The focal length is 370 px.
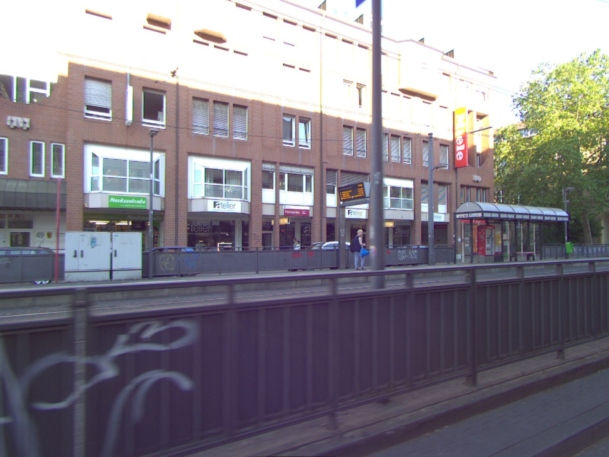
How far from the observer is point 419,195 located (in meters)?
32.3

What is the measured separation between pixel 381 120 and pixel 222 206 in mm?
19721

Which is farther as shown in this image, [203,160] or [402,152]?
[402,152]

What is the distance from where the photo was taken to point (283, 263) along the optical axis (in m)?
14.5

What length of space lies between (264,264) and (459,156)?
25.5 metres

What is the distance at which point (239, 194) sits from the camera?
2338 cm

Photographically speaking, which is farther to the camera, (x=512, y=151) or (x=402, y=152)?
(x=512, y=151)

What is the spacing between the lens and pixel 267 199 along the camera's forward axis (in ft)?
80.5

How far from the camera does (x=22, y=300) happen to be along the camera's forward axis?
8308 millimetres

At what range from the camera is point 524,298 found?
142 inches

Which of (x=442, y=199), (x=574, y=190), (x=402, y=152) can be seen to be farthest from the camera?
(x=574, y=190)

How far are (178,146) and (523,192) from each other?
33784 mm

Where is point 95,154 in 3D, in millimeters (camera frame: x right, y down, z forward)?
(-10562, -3587, 18685)

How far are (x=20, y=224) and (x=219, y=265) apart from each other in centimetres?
1820

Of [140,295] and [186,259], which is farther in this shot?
[186,259]

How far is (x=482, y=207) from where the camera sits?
18.6 metres

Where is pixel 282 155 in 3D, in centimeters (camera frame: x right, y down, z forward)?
(-146, -464, 2478)

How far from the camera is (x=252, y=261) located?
13.8 m

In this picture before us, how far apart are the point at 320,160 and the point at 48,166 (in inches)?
638

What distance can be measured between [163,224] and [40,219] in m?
6.73

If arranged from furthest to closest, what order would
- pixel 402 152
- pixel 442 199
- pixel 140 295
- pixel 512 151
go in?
pixel 512 151, pixel 442 199, pixel 402 152, pixel 140 295

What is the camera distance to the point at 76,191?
60.8 feet

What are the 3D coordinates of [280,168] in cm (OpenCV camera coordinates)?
(-161, -384, 2502)
